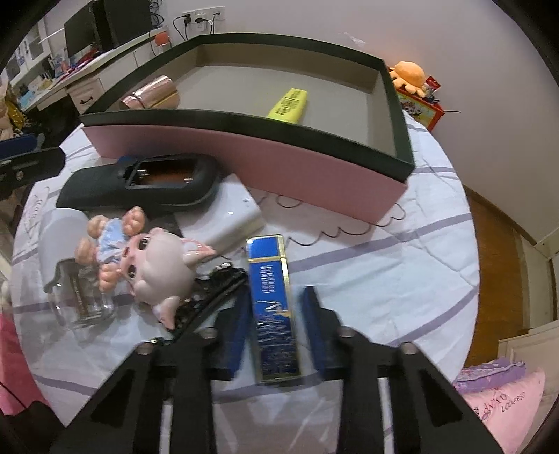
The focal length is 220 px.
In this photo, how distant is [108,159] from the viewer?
6.45 inches

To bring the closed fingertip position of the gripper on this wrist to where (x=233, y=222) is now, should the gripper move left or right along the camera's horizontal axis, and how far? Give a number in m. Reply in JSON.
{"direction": "left", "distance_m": 0.025}

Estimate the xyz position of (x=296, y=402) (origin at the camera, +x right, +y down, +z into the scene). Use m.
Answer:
(0.012, 0.089, 0.093)

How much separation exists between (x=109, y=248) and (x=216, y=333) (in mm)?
77

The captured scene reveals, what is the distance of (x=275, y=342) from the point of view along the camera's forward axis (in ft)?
0.322

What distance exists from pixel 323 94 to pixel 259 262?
0.726ft

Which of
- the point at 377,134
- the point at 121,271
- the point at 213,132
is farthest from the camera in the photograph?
the point at 377,134

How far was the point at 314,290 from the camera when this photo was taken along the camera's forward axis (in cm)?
11.3

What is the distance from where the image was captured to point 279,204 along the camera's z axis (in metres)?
0.148

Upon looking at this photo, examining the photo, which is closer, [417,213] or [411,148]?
[411,148]

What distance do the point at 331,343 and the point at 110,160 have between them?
0.244 meters

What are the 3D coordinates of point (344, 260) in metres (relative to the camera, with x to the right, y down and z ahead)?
(0.044, 0.013, 0.132)

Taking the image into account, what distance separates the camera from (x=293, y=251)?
13.3cm

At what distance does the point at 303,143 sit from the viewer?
10.7cm

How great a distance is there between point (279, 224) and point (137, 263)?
90mm

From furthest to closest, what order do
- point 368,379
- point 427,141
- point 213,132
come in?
point 427,141, point 213,132, point 368,379

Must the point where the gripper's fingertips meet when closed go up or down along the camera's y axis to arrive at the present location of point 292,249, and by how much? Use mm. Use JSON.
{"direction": "up", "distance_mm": 30}

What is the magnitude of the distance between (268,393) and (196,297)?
66mm

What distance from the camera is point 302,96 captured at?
0.184 metres

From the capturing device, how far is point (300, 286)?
0.124 m

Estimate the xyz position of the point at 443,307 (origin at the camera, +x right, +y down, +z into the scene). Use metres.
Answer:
(0.124, 0.050, 0.118)

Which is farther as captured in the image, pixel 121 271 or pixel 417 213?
pixel 417 213

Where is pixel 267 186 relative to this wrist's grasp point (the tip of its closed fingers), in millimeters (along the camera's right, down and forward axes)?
(-7, -73, 17)

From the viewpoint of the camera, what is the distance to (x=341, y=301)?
12.0 cm

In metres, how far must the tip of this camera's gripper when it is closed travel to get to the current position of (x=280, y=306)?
0.023

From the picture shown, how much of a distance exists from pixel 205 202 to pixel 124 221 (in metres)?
0.048

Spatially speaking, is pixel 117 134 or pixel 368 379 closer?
pixel 368 379
